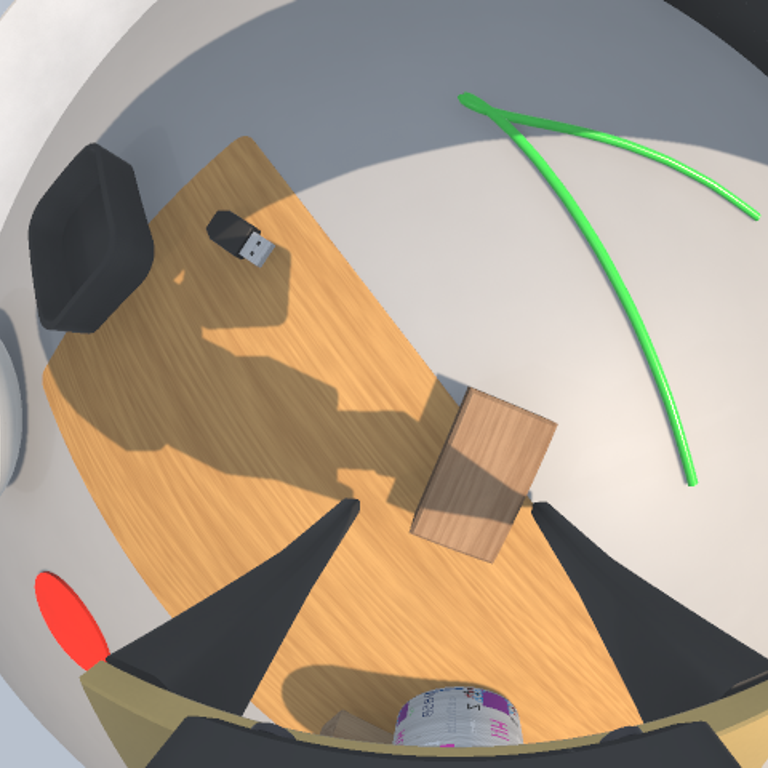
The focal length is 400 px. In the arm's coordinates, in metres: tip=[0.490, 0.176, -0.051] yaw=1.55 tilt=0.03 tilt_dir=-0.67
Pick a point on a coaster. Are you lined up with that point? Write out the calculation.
Coaster: at (69, 621)
Going straight down, the gripper lands at: (446, 502)
Offset right in the image: about -0.287 m
Offset up in the image: about -0.139 m
Image right, in the arm's axes = (cos(yaw), sin(yaw)) = (cos(1.55), sin(1.55)) = (0.021, 1.000)
Image up, in the arm's axes = (-sin(yaw), cos(yaw)) = (-1.000, 0.021)
Move = offset right * image right + offset up * image up = -0.287 * (0.021, 1.000) + (-0.139) * (-1.000, 0.021) = (0.133, -0.290) m
Target = tip + move = (0.490, 0.176) + (0.133, -0.290) = (0.623, -0.114) m
Distance to move = sqrt(0.133^2 + (-0.290)^2) = 0.319 m
Lined up (within 0.02 m)? 0.319 >= 0.02, so no
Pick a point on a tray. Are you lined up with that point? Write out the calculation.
Tray: at (84, 242)
Going straight down, the gripper lands at: (446, 502)
Offset right in the image: about -0.221 m
Offset up in the image: about 0.132 m
Image right, in the arm's axes = (cos(yaw), sin(yaw)) = (cos(1.55), sin(1.55)) = (0.021, 1.000)
Image up, in the arm's axes = (-sin(yaw), cos(yaw)) = (-1.000, 0.021)
Move = offset right * image right + offset up * image up = -0.221 * (0.021, 1.000) + 0.132 * (-1.000, 0.021) = (-0.137, -0.218) m
Target = tip + move = (0.490, 0.176) + (-0.137, -0.218) = (0.353, -0.042) m
Distance to move = sqrt((-0.137)^2 + (-0.218)^2) = 0.257 m
Lined up (within 0.02 m)? 0.257 >= 0.02, so no
